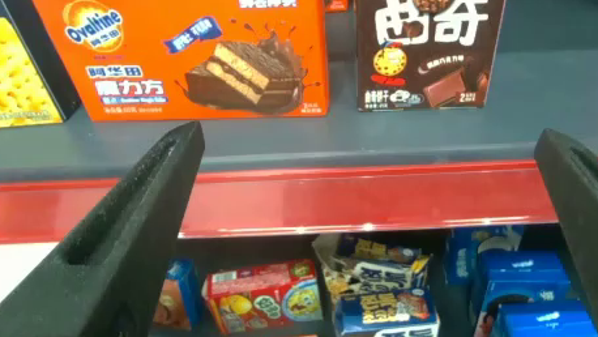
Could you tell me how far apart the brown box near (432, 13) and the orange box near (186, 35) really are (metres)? 0.149 m
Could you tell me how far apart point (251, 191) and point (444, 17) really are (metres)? 0.159 m
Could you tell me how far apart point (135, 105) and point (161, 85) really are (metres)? 0.025 m
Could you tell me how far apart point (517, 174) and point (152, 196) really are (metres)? 0.224 m
